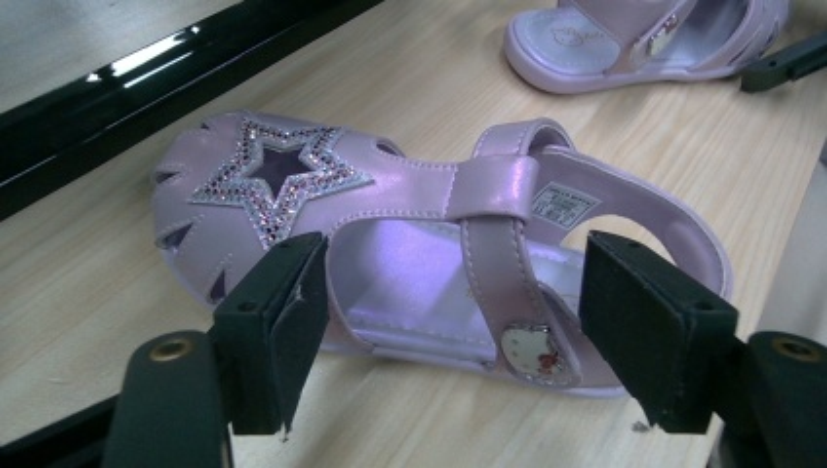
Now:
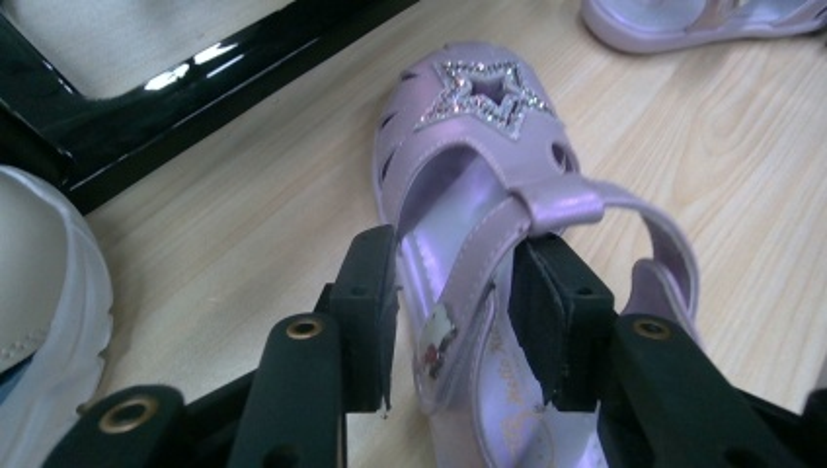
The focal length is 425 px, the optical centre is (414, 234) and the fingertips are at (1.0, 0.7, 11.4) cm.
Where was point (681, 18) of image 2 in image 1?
[600, 61]
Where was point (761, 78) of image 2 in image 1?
[678, 122]
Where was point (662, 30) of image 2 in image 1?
[580, 72]
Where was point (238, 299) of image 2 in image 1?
[91, 377]
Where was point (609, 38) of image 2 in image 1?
[530, 77]
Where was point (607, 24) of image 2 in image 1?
[527, 64]
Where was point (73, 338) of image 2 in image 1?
out of view
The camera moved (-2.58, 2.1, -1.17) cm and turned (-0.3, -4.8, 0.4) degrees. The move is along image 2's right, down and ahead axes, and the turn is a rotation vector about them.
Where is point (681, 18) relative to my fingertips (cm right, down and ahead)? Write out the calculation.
Match in image 1: (600, 61)
Lens distortion: small
With the camera's turn undone = (600, 61) rotated by (0.3, 4.8, -0.4) degrees = (643, 50)
Parallax in x = 643 - 681 = -38 px
Pixels from centre = 643 - 414 = 229 px
Depth = (focal length * move right - pixels from centre * move ahead) / parallax = (425 * (-2.58) - 229 * (-1.17)) / (-38) = (-1096.5 - (-267.93)) / (-38) = -828.57 / (-38) = 21.8 cm
Right of the camera ≈ 13.9 cm
Down from the camera ≈ -11.2 cm
From the fingertips = (right, down, depth) - fingertips = (13.9, -11.2, 21.8) - (1.0, 0.7, 11.4) = (12.9, -11.9, 10.4) cm
If I closed now, would that point be between the fingertips? no
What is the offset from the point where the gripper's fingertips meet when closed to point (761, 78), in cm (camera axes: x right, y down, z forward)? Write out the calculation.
Match in image 1: (678, 122)
Lens distortion: small
With the camera's turn undone = (678, 122) rotated by (0.3, 4.8, -0.4) degrees = (730, 111)
Parallax in y = 111 - 78 = 33 px
Pixels from centre = 111 - 234 = -123 px
Depth = (focal length * move down - pixels from centre * move ahead) / parallax = (425 * 2.1 - (-123) * (-1.17)) / 33 = (892.5 - 143.91) / 33 = 748.59 / 33 = 22.7 cm
Right of the camera ≈ 18.8 cm
Down from the camera ≈ -8.4 cm
From the fingertips = (right, down, depth) - fingertips = (18.8, -8.4, 22.7) - (1.0, 0.7, 11.4) = (17.8, -9.1, 11.3) cm
If I closed now, would that point be between the fingertips? no
